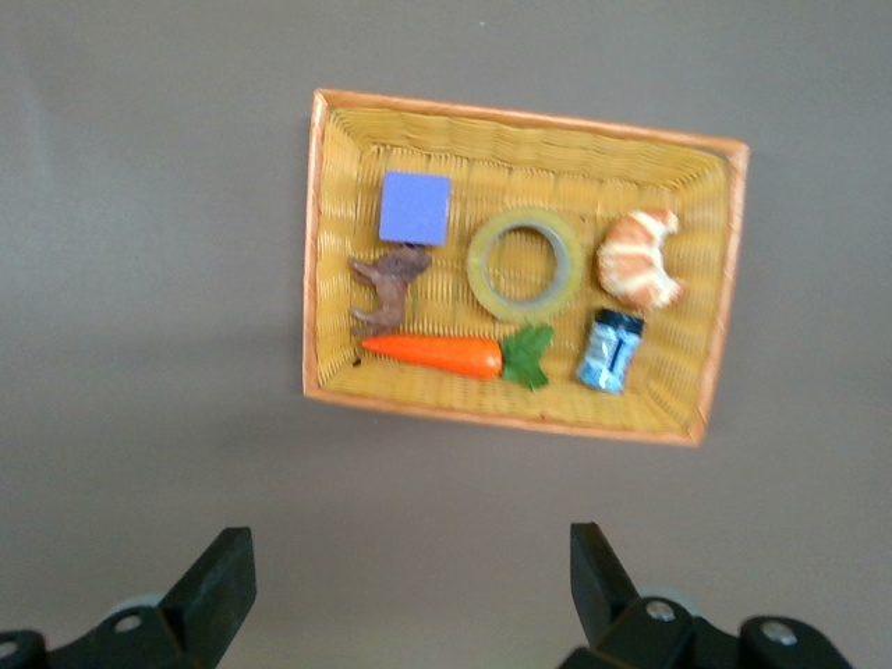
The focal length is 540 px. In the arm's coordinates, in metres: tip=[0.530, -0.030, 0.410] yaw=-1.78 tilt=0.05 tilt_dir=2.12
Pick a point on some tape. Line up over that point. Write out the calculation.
Tape: pixel (537, 310)
Going straight down, the gripper lands at: (448, 337)
Offset right in the image: about 0.089 m
Offset up in the image: about 0.028 m
Image right, in the arm's axes = (cos(yaw), sin(yaw)) = (cos(-1.78), sin(-1.78)) = (-0.208, -0.978)
Image up, in the arm's axes = (-sin(yaw), cos(yaw)) = (0.978, -0.208)
Move = offset right * image right + offset up * image up = 0.089 * (-0.208, -0.978) + 0.028 * (0.978, -0.208) = (0.009, -0.093) m
Goal = tip + move = (0.530, -0.030) + (0.009, -0.093) = (0.539, -0.123) m
Length of the move = sqrt(0.009^2 + (-0.093)^2) = 0.093 m
Lined up already (within 0.02 m)? 0.093 >= 0.02, so no
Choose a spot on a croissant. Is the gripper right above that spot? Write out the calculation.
Croissant: pixel (633, 275)
Going straight down, the gripper lands at: (448, 337)
Offset right in the image: about 0.177 m
Offset up in the image: about 0.063 m
Image right, in the arm's axes = (cos(yaw), sin(yaw)) = (cos(-1.78), sin(-1.78)) = (-0.208, -0.978)
Image up, in the arm's axes = (-sin(yaw), cos(yaw)) = (0.978, -0.208)
Move = offset right * image right + offset up * image up = 0.177 * (-0.208, -0.978) + 0.063 * (0.978, -0.208) = (0.025, -0.186) m
Goal = tip + move = (0.530, -0.030) + (0.025, -0.186) = (0.555, -0.216) m
Length of the move = sqrt(0.025^2 + (-0.186)^2) = 0.188 m
Lined up (within 0.02 m)? 0.188 >= 0.02, so no
